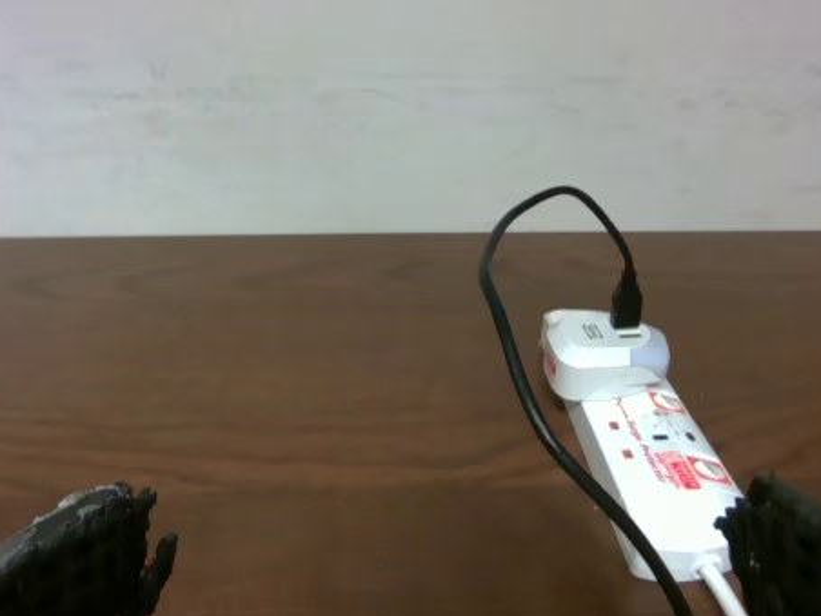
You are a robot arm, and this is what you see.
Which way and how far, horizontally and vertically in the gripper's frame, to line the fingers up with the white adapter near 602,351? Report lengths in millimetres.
You'd move 96 mm right and 80 mm down.
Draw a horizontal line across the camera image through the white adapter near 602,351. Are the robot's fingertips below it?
Yes.
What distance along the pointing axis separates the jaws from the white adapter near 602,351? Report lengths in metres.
0.224 m from the fingertips.
